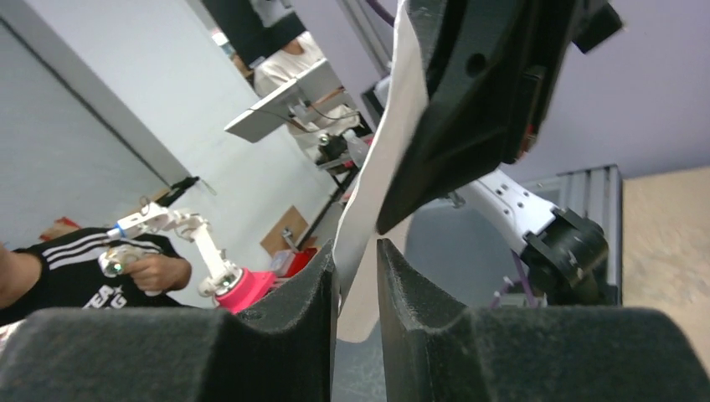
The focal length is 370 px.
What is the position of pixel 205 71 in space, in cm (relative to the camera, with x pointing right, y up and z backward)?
(-108.6, 94.1, -251.2)

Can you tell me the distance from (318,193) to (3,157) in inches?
78.92

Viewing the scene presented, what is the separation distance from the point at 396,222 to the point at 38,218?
2.43 meters

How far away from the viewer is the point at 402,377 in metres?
0.07

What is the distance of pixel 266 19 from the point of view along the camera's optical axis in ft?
3.22

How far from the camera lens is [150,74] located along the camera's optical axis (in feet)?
7.31

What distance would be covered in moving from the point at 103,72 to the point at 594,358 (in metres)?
2.61

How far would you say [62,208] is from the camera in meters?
1.97

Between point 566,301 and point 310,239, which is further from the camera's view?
point 310,239

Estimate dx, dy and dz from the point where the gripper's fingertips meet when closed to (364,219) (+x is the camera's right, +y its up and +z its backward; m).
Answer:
(0.003, 0.010, 0.013)

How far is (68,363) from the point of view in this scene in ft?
0.10

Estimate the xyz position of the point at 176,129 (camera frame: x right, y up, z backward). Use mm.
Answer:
(-1188, 497, -2316)

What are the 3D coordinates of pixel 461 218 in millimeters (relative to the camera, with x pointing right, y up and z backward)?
(215, -24, -784)

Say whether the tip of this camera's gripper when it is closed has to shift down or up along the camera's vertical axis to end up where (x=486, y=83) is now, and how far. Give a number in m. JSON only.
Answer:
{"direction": "up", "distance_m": 0.071}

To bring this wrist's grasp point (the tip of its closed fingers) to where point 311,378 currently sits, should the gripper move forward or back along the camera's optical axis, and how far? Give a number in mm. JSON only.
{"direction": "back", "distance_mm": 73}

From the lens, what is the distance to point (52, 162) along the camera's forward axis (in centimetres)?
195.9

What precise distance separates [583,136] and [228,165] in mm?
2344

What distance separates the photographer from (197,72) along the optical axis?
8.095ft

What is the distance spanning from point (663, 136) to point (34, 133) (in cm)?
262.0

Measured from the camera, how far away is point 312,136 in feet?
5.64

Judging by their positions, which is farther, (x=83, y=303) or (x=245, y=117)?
(x=245, y=117)

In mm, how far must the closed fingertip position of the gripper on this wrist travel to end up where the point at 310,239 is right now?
2943

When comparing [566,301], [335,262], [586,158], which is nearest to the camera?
[335,262]

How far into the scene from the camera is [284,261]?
277.2 cm

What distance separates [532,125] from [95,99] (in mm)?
2621

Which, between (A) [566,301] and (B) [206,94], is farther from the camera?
(B) [206,94]

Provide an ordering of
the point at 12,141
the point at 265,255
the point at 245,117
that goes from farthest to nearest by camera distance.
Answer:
the point at 265,255
the point at 12,141
the point at 245,117
